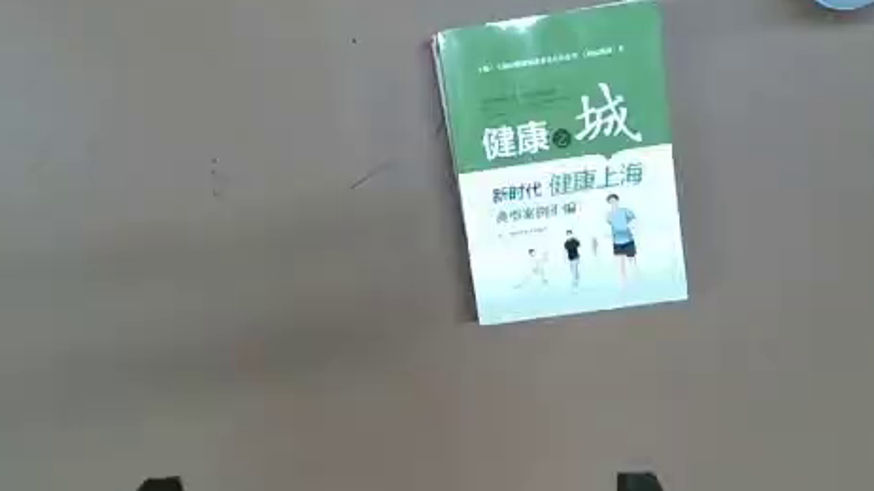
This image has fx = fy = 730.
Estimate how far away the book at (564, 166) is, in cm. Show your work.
True span ≈ 23.9 cm
Edges: (545, 15), (583, 311)
Apparent span = √((583 − 545)² + (311 − 15)²) = 298 px
Distance = focal length × true span / apparent span = 730 × 23.9 / 298 = 58.5 cm
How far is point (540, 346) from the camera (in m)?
0.65
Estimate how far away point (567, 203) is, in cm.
58.9
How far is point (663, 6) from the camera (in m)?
0.61
